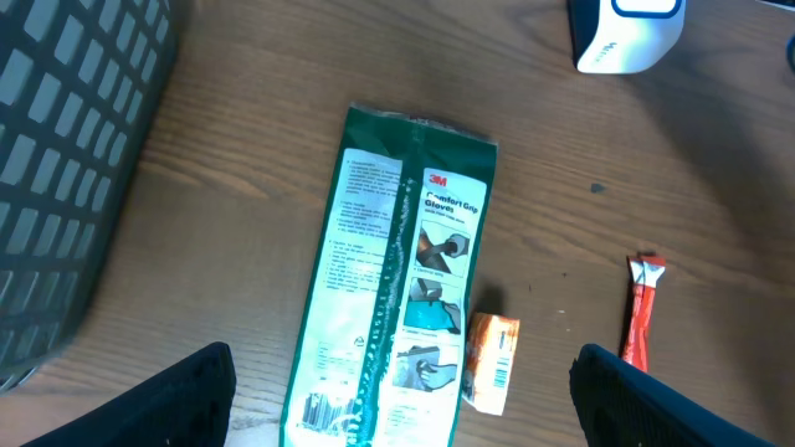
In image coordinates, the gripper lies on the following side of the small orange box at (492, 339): left.
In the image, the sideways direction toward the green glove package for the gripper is left.
